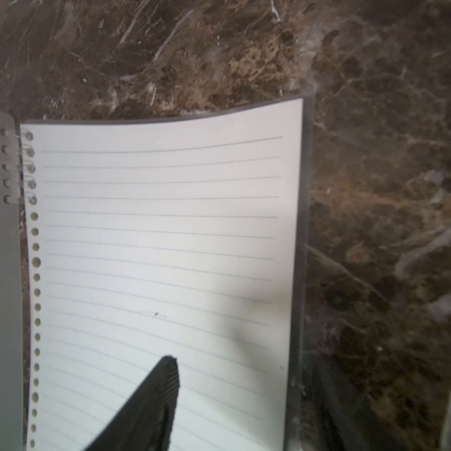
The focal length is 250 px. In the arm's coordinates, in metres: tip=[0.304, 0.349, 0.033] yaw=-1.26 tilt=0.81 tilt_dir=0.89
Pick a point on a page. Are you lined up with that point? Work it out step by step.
Page: at (162, 215)
Going straight down, the gripper lands at: (268, 353)
Gap right in the picture: about -0.065 m
Gap up in the picture: about 0.064 m
Picture right, in the arm's axes = (cos(yaw), sin(yaw)) = (cos(-1.26), sin(-1.26)) = (0.306, -0.952)
Picture up, in the arm's axes = (-sin(yaw), cos(yaw)) = (0.952, 0.306)
Move = gap right * picture right + gap up * picture up = -0.065 * (0.306, -0.952) + 0.064 * (0.952, 0.306) = (0.041, 0.081) m
Target = tip + move = (0.304, 0.349) + (0.041, 0.081) = (0.345, 0.430) m
Length of the move = sqrt(0.041^2 + 0.081^2) = 0.091 m
Lined up (within 0.02 m)? 0.091 >= 0.02, so no
